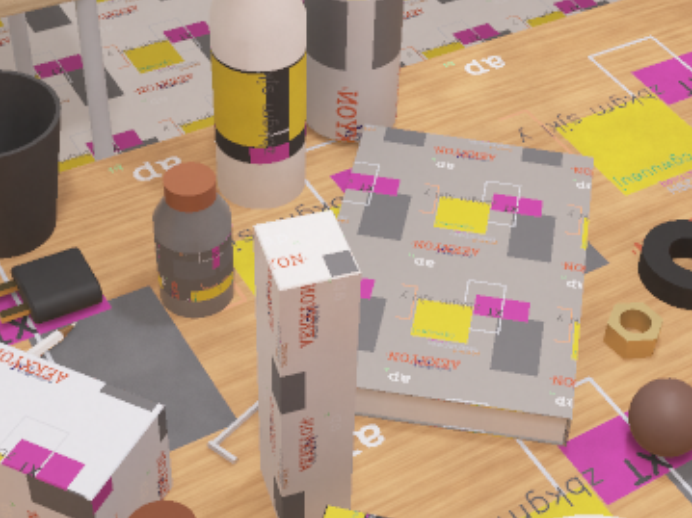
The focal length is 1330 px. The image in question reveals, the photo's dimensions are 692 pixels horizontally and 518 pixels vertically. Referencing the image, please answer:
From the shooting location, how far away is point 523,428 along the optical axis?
771mm

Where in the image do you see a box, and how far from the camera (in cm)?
(305, 364), 64.0 cm

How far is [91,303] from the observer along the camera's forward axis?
2.748 feet

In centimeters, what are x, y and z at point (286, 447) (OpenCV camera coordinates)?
(-2.9, 9.4, 67.9)

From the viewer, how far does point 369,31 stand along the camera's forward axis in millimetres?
893

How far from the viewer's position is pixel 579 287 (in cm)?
82.9

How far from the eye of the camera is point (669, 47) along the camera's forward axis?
3.498ft

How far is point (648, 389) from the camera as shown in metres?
0.75

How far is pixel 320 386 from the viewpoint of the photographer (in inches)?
25.76

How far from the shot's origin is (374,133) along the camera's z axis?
934 millimetres

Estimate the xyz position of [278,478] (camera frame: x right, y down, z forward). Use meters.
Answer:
(-0.034, 0.113, 0.704)
